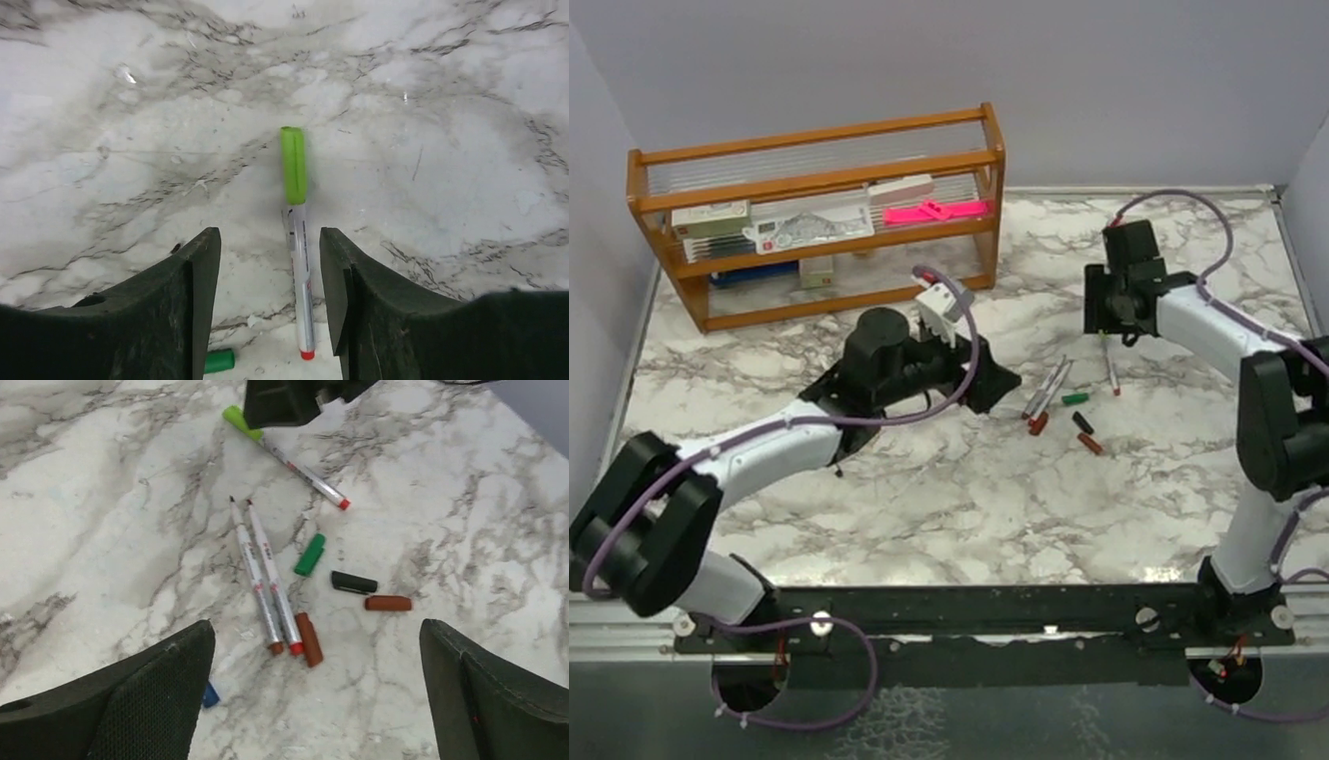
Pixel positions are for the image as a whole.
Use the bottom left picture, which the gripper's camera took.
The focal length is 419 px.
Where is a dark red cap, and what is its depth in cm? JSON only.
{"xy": [310, 638], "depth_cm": 31.2}
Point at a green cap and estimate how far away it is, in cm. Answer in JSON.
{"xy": [310, 554], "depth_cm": 34.4}
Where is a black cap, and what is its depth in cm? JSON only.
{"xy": [353, 581], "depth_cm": 34.9}
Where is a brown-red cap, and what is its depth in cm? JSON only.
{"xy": [389, 602], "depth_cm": 35.4}
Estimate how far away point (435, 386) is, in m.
0.53
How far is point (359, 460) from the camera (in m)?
0.42
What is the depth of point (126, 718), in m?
0.09
